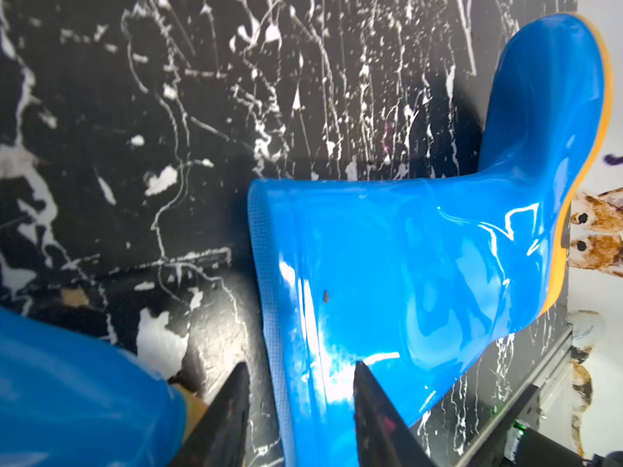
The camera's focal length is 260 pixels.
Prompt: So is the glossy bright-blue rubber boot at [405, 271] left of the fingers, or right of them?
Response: I'd say right.

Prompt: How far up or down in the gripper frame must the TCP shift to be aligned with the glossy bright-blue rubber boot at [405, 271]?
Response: A correction of 0.2 centimeters up.

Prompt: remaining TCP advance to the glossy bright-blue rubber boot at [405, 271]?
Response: Still 5.8 centimeters.

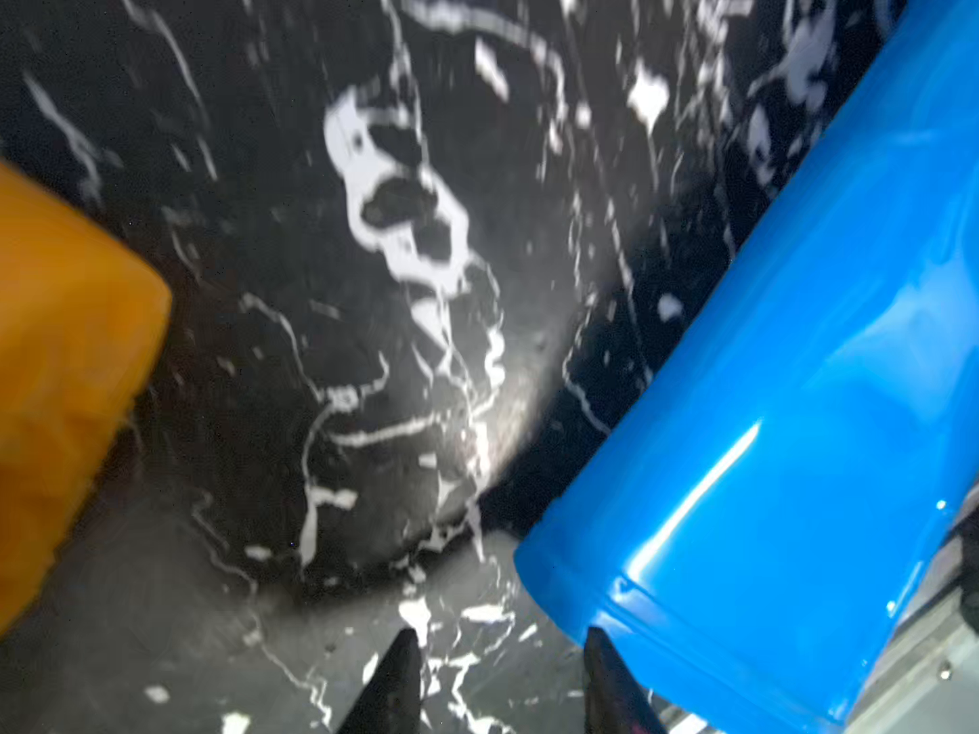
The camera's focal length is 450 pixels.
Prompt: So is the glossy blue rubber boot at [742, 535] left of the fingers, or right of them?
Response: I'd say right.

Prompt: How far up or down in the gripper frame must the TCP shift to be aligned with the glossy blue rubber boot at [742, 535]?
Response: A correction of 1.0 centimeters up.

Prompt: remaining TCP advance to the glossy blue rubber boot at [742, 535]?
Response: Still 2.1 centimeters.

